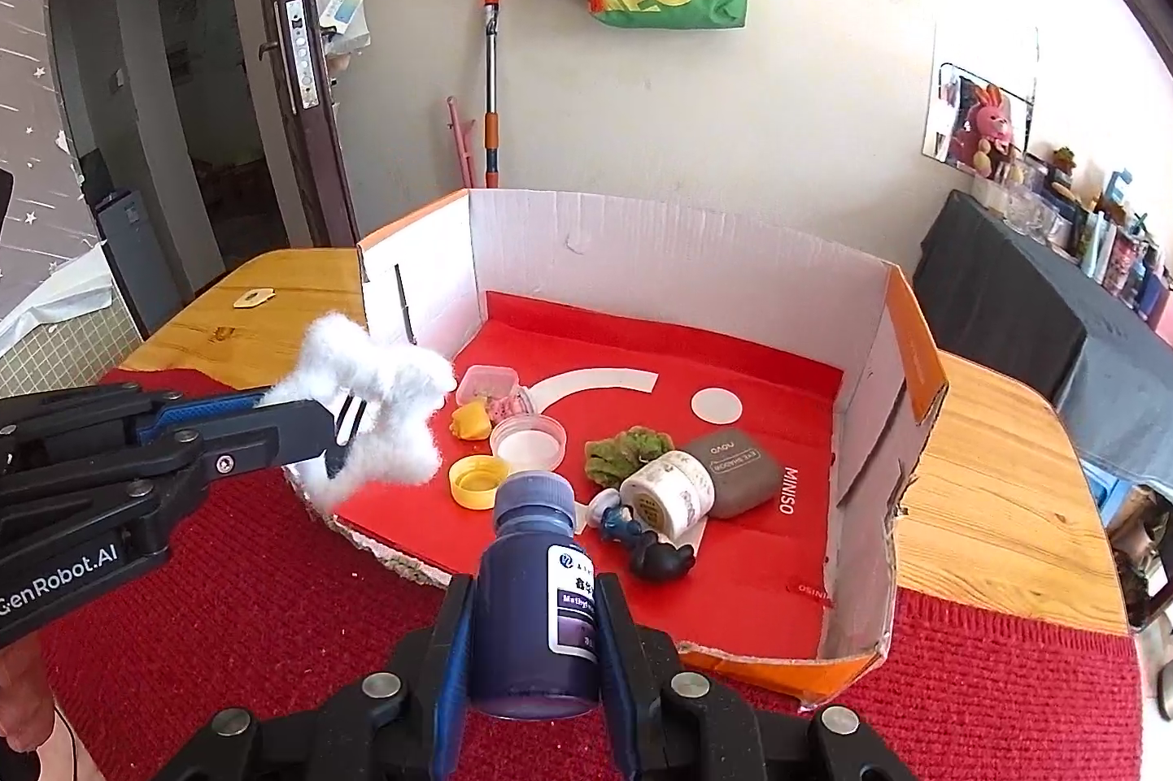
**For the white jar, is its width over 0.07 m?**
nope

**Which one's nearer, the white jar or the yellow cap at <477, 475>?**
the white jar

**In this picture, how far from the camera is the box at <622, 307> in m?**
about 0.323 m

